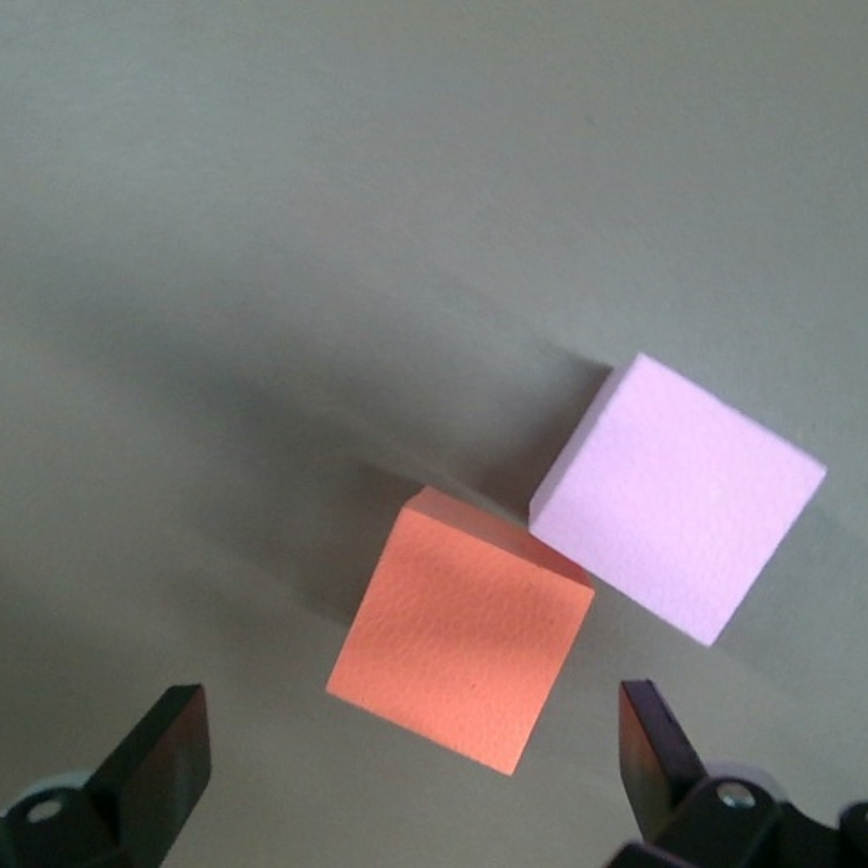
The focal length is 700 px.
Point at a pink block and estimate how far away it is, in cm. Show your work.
Location: (671, 496)
Endpoints: (615, 586), (728, 407)
Apparent size = sqrt((728 - 615)^2 + (586 - 407)^2) = 212 px
True size ≈ 5.9 cm
Depth = focal length * true size / apparent size = 700 * 5.9 / 212 = 19.5 cm
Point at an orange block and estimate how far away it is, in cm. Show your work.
Location: (471, 613)
Endpoints: (370, 586), (558, 671)
Apparent size = sqrt((558 - 370)^2 + (671 - 586)^2) = 206 px
True size ≈ 5.9 cm
Depth = focal length * true size / apparent size = 700 * 5.9 / 206 = 20.0 cm
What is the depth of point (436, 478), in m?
0.259
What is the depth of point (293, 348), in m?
0.261
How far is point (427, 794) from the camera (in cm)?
26.3
